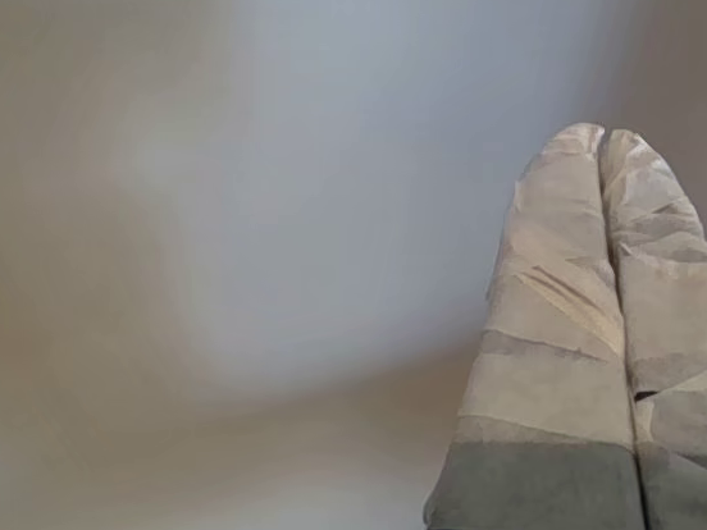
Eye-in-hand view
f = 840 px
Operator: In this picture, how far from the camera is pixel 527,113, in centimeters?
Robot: about 35.4 centimeters
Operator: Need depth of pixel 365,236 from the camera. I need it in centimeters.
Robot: about 37.2 centimeters
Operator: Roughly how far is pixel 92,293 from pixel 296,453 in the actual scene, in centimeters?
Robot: about 16.8 centimeters
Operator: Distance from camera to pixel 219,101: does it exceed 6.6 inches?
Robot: yes
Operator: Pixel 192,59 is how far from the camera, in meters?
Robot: about 0.287 meters
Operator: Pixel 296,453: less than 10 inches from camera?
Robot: no
